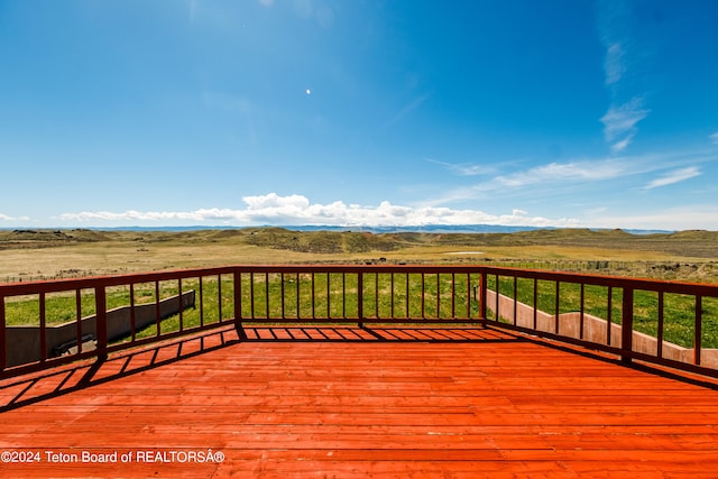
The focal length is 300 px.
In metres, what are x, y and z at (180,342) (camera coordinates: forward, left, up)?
(4.32, 2.57, -1.48)

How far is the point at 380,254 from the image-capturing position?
54.2m

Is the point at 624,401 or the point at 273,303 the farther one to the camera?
the point at 273,303

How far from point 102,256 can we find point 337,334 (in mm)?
54518

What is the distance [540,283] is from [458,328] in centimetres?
1461

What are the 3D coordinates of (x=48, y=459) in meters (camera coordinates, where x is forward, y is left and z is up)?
(2.08, 2.14, -1.52)

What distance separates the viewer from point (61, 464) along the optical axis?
2033 mm

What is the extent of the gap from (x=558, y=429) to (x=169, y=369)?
3.92m

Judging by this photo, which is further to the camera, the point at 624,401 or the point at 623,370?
the point at 623,370

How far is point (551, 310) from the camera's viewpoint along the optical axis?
38.7 feet

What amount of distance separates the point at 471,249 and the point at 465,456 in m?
75.5

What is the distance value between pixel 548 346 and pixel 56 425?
539 centimetres

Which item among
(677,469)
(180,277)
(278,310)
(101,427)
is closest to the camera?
(677,469)

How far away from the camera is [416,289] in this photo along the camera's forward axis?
14266 mm

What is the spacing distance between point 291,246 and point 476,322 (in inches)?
2785

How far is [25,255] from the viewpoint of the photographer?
145 ft

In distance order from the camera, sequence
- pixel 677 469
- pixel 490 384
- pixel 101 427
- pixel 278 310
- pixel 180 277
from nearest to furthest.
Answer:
pixel 677 469 < pixel 101 427 < pixel 490 384 < pixel 180 277 < pixel 278 310

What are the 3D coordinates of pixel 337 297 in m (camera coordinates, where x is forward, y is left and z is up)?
(13.17, 0.96, -2.56)

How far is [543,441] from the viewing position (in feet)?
7.43

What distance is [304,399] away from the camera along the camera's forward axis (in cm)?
283

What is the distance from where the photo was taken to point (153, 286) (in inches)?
649

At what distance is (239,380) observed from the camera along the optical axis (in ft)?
10.5

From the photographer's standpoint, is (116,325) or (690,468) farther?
(116,325)
